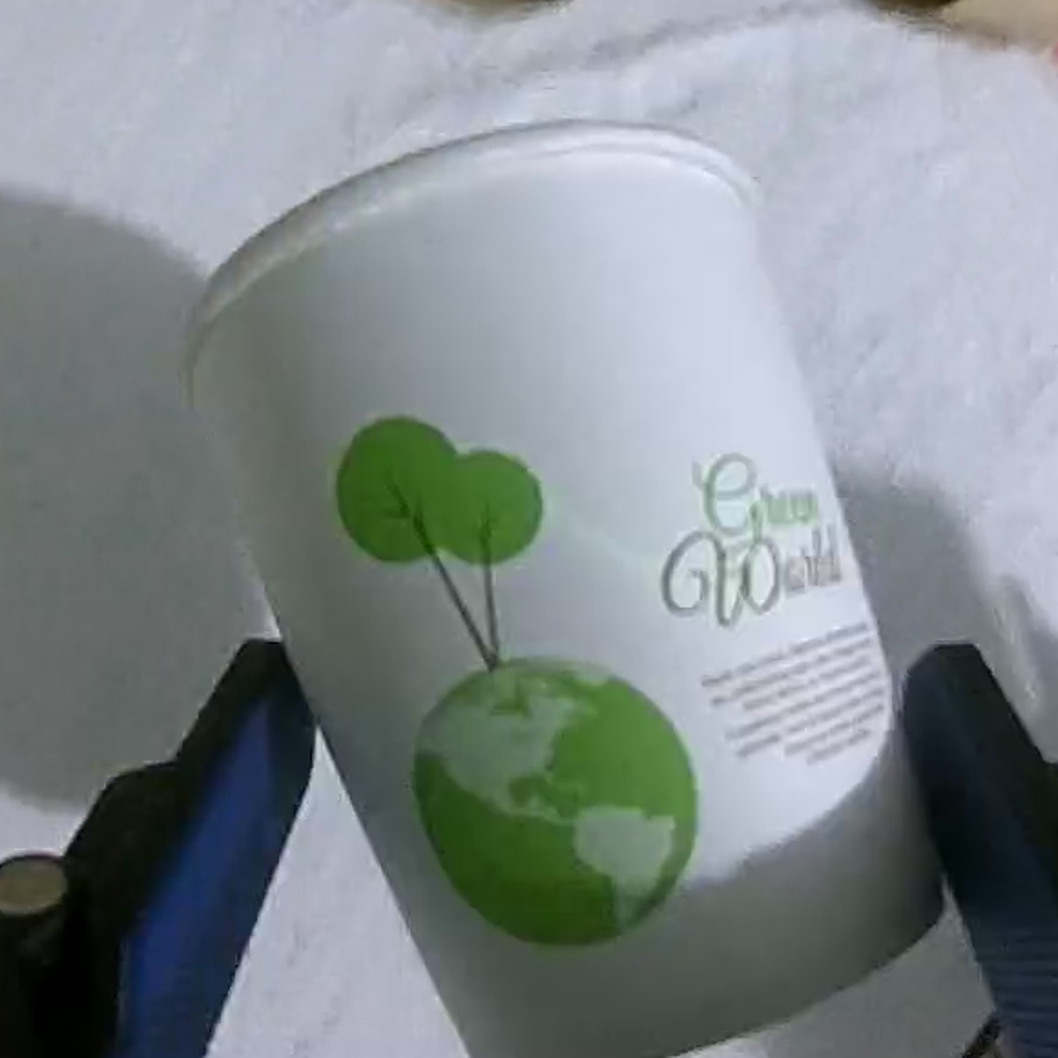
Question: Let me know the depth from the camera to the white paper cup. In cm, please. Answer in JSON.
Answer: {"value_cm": 9.4}

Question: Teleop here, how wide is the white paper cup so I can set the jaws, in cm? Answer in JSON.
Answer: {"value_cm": 5.5}

